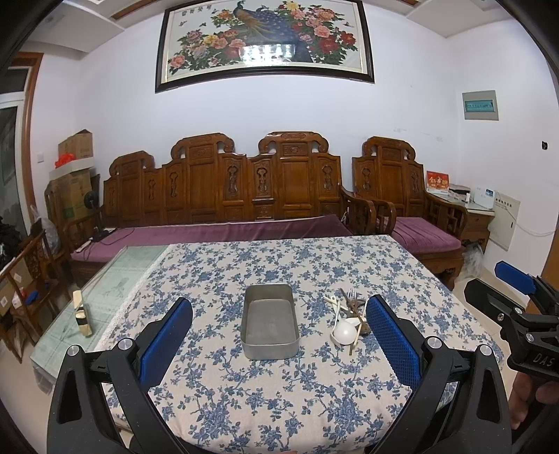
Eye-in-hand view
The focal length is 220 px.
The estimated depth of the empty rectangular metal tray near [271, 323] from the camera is 50 centimetres.
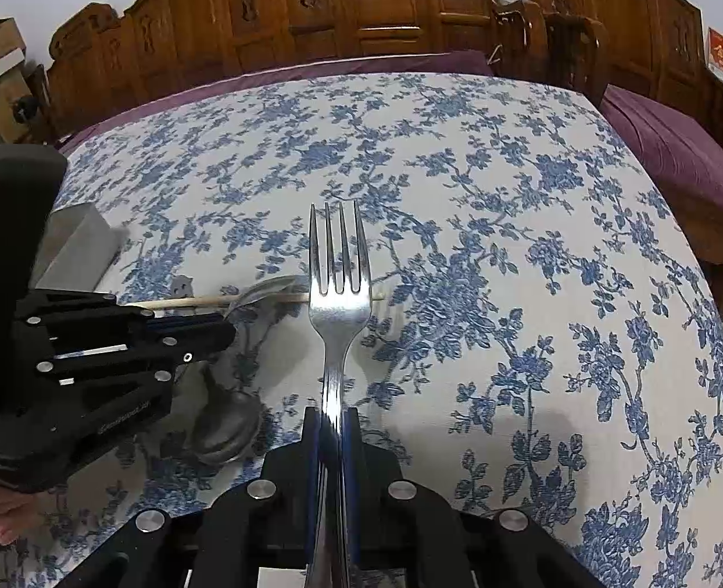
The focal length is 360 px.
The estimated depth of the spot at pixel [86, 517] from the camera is 14 centimetres.
